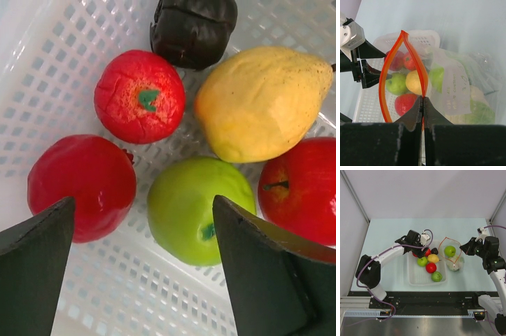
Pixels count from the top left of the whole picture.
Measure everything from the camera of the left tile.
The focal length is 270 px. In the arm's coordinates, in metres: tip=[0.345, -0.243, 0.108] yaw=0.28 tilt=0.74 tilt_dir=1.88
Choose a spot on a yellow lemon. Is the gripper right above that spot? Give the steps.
Yellow lemon: pixel (260, 101)
Going straight down, the gripper lands at: (147, 171)
Error right in the image ≈ 0.070 m
Error up in the image ≈ 0.052 m
Image right, in the arm's axes = (cos(yaw), sin(yaw)) = (cos(0.28), sin(0.28)) = (0.961, 0.276)
Image up, in the arm's axes = (-sin(yaw), cos(yaw)) = (-0.276, 0.961)
Move = error right · image right + error up · image up = 0.070 · (0.961, 0.276) + 0.052 · (-0.276, 0.961) = (0.053, 0.069) m
Goal = tip + move = (0.345, -0.243) + (0.053, 0.069) = (0.398, -0.174) m
Distance to move = √(0.053² + 0.069²) = 0.087 m
Lined up (within 0.02 m)? 0.087 ≥ 0.02, so no
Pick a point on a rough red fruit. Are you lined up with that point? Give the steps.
Rough red fruit: pixel (139, 97)
Going straight down, the gripper lands at: (147, 171)
Error right in the image ≈ -0.003 m
Error up in the image ≈ 0.056 m
Image right, in the arm's axes = (cos(yaw), sin(yaw)) = (cos(0.28), sin(0.28)) = (0.961, 0.276)
Image up, in the arm's axes = (-sin(yaw), cos(yaw)) = (-0.276, 0.961)
Move = error right · image right + error up · image up = -0.003 · (0.961, 0.276) + 0.056 · (-0.276, 0.961) = (-0.018, 0.053) m
Goal = tip + move = (0.345, -0.243) + (-0.018, 0.053) = (0.327, -0.190) m
Distance to move = √((-0.018)² + 0.053²) = 0.056 m
Lined up (within 0.02 m)? 0.056 ≥ 0.02, so no
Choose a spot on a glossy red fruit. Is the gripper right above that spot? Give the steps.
Glossy red fruit: pixel (83, 185)
Going straight down, the gripper lands at: (147, 171)
Error right in the image ≈ -0.037 m
Error up in the image ≈ 0.002 m
Image right, in the arm's axes = (cos(yaw), sin(yaw)) = (cos(0.28), sin(0.28)) = (0.961, 0.276)
Image up, in the arm's axes = (-sin(yaw), cos(yaw)) = (-0.276, 0.961)
Move = error right · image right + error up · image up = -0.037 · (0.961, 0.276) + 0.002 · (-0.276, 0.961) = (-0.036, -0.008) m
Goal = tip + move = (0.345, -0.243) + (-0.036, -0.008) = (0.309, -0.251) m
Distance to move = √((-0.036)² + (-0.008)²) = 0.037 m
Lined up (within 0.02 m)? 0.037 ≥ 0.02, so no
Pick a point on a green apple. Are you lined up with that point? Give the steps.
Green apple: pixel (201, 211)
Going straight down, the gripper lands at: (147, 171)
Error right in the image ≈ 0.035 m
Error up in the image ≈ -0.014 m
Image right, in the arm's axes = (cos(yaw), sin(yaw)) = (cos(0.28), sin(0.28)) = (0.961, 0.276)
Image up, in the arm's axes = (-sin(yaw), cos(yaw)) = (-0.276, 0.961)
Move = error right · image right + error up · image up = 0.035 · (0.961, 0.276) + (-0.014) · (-0.276, 0.961) = (0.037, -0.004) m
Goal = tip + move = (0.345, -0.243) + (0.037, -0.004) = (0.382, -0.247) m
Distance to move = √(0.037² + (-0.004)²) = 0.037 m
Lined up (within 0.02 m)? 0.037 ≥ 0.02, so no
